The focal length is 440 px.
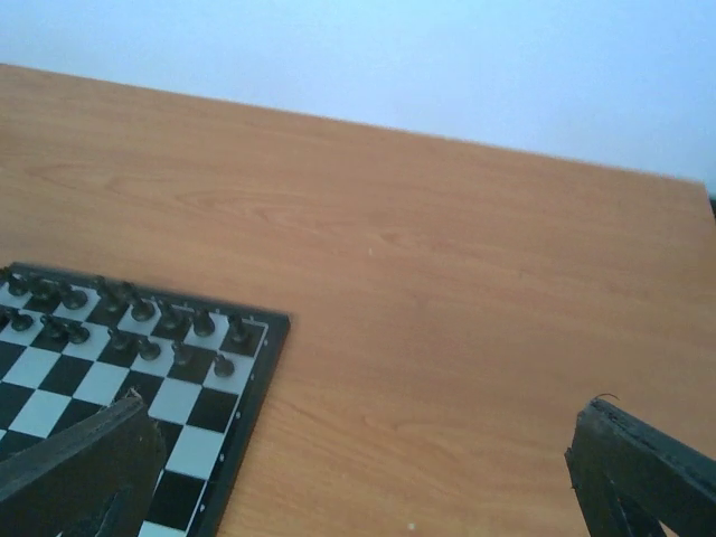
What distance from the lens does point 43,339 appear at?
1.206ft

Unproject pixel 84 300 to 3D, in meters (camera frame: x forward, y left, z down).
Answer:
(0.390, 0.246, 0.029)

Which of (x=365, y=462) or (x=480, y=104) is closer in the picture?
(x=365, y=462)

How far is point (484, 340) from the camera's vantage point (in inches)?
15.34

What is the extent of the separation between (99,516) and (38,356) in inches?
13.94

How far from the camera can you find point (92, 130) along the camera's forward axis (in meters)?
0.583

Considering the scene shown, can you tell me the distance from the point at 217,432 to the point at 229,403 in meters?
0.023

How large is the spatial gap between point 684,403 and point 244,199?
0.463 meters

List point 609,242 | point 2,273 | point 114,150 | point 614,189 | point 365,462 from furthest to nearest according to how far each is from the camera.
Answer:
point 114,150 → point 614,189 → point 609,242 → point 2,273 → point 365,462

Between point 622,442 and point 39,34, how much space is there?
84.3 centimetres

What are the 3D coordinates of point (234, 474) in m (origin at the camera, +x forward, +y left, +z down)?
(0.308, 0.088, 0.147)

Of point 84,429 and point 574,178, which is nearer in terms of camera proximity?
point 84,429

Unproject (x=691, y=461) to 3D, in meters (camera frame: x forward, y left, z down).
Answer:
(0.064, -0.049, 0.029)

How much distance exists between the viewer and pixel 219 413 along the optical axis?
331mm

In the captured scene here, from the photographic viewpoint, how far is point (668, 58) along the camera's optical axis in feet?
1.454

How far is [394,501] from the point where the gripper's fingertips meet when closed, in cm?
25.3

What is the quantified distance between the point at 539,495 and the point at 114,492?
315 millimetres

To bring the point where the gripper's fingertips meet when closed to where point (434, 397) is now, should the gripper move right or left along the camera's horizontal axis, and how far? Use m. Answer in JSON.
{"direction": "right", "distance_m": 0.061}

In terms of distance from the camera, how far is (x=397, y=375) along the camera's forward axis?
14.50 inches

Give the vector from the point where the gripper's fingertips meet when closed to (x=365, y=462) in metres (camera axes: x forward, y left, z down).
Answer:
(0.230, -0.004, 0.111)

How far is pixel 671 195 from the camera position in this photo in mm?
512

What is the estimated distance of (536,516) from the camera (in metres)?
0.304

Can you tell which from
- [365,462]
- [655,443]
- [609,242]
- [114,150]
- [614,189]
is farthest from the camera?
[114,150]

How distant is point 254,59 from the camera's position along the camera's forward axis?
572 mm

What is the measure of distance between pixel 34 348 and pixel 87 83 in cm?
47.8

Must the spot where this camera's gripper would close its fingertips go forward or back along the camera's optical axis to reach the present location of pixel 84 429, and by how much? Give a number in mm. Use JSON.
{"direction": "back", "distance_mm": 21}

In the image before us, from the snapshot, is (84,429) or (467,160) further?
(467,160)
